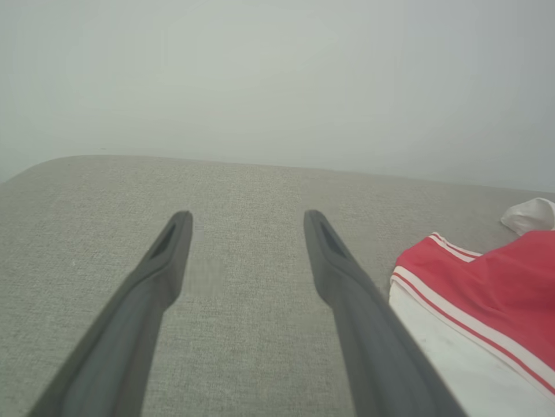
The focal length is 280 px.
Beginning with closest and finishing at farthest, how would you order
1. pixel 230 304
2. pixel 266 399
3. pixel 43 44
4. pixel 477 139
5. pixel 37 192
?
pixel 266 399, pixel 230 304, pixel 37 192, pixel 43 44, pixel 477 139

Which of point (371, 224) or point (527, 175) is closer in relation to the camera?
point (371, 224)

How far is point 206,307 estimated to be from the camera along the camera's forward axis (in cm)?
21.5

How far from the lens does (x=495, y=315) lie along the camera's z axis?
0.725ft

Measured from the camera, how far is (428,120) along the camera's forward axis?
23.60 inches

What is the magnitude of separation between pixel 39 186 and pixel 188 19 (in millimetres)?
372

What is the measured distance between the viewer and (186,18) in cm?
47.9

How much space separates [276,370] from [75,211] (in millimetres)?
269

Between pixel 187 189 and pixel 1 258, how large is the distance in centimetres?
19.7

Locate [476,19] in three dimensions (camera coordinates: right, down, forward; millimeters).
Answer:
(359, -340, 501)

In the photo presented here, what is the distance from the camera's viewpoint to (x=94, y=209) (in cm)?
30.2

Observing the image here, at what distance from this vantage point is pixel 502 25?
50.7 cm

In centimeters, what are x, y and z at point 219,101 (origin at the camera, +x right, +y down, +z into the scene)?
(-11.7, -21.7, 55.9)

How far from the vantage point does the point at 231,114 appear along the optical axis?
0.574 meters

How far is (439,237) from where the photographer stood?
297 mm

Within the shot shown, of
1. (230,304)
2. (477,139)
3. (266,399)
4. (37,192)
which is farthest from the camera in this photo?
(477,139)

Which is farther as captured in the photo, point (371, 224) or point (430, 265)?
point (371, 224)

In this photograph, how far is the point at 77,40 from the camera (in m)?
0.484

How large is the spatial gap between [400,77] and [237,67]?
316 millimetres

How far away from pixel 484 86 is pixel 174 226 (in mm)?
698

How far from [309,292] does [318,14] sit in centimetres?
48.4

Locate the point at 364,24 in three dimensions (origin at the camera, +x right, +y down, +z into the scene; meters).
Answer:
(0.156, -0.330, 0.498)

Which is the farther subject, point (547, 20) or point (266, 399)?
point (547, 20)
